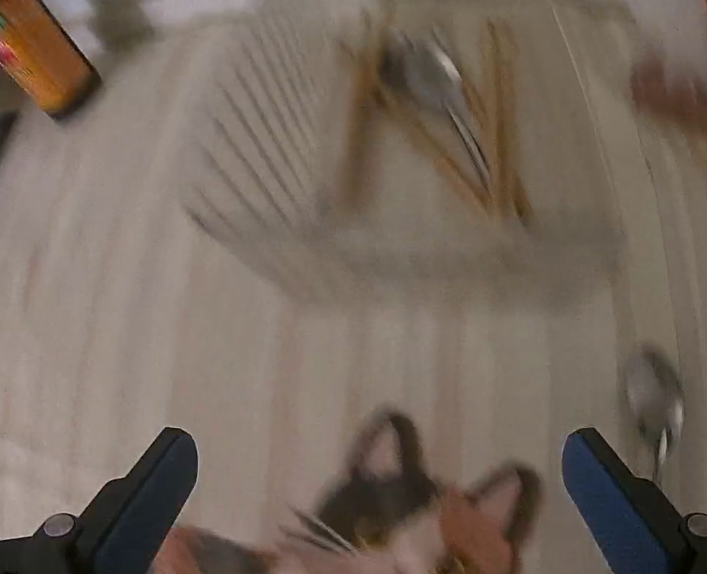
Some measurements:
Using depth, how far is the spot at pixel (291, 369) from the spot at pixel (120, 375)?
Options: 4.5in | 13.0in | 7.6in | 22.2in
4.5in
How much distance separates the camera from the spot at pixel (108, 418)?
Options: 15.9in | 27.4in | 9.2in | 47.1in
9.2in
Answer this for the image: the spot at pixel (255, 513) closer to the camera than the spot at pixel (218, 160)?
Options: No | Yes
Yes
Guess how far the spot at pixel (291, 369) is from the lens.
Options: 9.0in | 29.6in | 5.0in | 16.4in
9.0in
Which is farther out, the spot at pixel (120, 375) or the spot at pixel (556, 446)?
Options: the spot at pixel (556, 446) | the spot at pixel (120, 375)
the spot at pixel (120, 375)
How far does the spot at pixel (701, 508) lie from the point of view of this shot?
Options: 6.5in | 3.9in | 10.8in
6.5in
